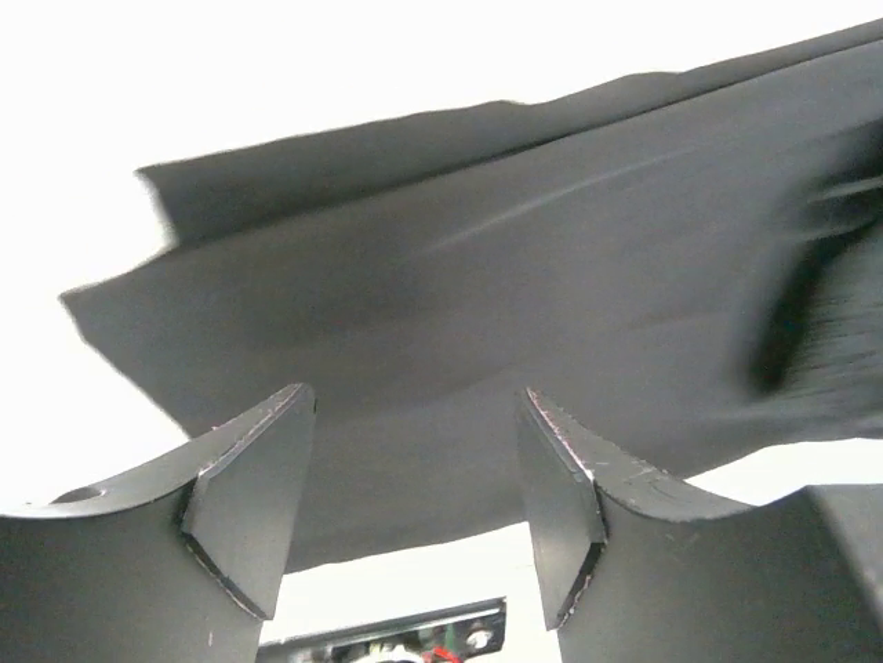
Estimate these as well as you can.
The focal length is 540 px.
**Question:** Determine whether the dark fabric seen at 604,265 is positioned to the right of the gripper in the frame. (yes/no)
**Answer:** Yes.

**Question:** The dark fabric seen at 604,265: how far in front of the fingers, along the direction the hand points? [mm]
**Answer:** 82

